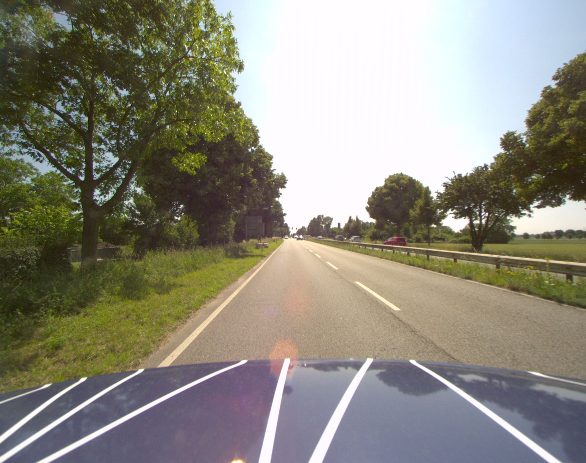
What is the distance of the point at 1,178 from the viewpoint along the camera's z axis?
24.4 m

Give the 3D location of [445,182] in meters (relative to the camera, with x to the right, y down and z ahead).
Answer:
(17.34, -5.54, 28.31)

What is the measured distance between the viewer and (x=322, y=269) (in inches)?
461

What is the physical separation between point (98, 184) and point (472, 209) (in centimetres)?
3129

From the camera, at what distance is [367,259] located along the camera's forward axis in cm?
1580

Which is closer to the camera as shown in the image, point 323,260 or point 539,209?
point 323,260

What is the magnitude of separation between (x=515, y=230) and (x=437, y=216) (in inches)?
2454

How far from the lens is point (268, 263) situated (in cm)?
1447

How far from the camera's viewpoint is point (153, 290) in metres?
6.91

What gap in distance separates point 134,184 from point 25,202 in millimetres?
26959

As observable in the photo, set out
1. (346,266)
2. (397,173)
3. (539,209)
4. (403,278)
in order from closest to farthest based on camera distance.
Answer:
(403,278)
(346,266)
(539,209)
(397,173)

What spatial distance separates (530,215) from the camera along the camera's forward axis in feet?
77.7

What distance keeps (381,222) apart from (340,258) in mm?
51423

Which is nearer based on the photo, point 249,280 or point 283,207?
point 249,280

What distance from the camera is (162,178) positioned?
1655 cm

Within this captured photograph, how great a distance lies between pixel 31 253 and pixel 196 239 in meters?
21.0

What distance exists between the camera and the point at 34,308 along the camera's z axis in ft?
13.5

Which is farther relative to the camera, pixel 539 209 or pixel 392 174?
pixel 392 174

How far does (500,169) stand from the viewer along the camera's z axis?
1752 centimetres

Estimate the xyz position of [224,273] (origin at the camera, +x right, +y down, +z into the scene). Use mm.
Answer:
(-3004, 1849, 10556)

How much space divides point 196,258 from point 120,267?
289cm

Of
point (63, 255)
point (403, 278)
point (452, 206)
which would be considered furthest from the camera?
point (452, 206)

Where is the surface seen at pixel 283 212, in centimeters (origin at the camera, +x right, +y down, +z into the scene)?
(-249, -498, 6430)
